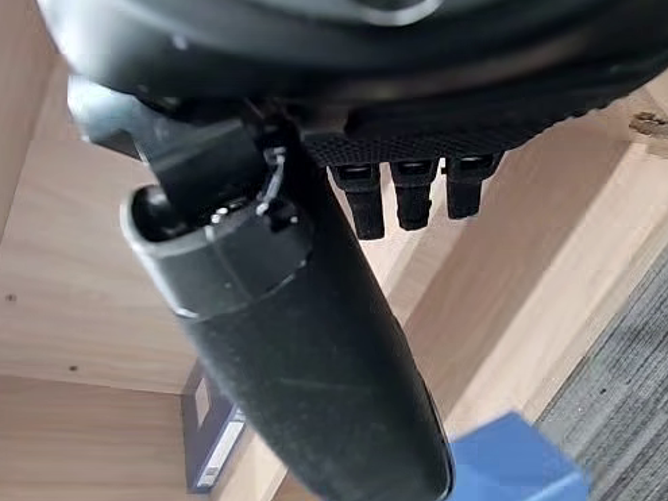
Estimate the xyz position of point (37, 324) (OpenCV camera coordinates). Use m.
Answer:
(-0.414, 0.105, 0.610)

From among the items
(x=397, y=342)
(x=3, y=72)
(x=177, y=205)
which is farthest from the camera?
(x=3, y=72)

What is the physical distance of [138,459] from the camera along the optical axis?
1.987 ft

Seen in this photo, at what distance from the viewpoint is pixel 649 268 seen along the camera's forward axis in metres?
0.568

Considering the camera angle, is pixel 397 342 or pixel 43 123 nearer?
pixel 397 342

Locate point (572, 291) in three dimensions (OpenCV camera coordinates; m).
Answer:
(0.367, 0.062, 0.599)

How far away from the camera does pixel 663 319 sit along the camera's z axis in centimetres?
54.2

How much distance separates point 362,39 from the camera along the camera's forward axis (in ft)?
0.150

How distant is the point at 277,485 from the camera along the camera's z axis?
1.596 ft

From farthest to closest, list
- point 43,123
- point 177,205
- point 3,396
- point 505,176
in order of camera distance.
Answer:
point 505,176 > point 3,396 > point 43,123 > point 177,205

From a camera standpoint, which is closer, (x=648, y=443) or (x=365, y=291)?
(x=365, y=291)

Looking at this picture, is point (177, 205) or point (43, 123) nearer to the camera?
point (177, 205)

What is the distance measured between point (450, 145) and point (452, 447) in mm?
145

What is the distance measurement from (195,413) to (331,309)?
672mm

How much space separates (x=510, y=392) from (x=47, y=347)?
0.708 m

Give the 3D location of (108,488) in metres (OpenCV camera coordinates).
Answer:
(-0.294, 0.312, 0.555)

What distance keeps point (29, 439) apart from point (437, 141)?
70.5cm

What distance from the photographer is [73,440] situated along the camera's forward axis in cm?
59.3

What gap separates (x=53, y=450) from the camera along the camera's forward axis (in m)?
0.571

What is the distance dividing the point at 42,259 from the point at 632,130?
81.6 cm

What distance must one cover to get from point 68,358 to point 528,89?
754 mm

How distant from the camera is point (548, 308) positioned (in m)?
0.624

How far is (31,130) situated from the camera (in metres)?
0.478
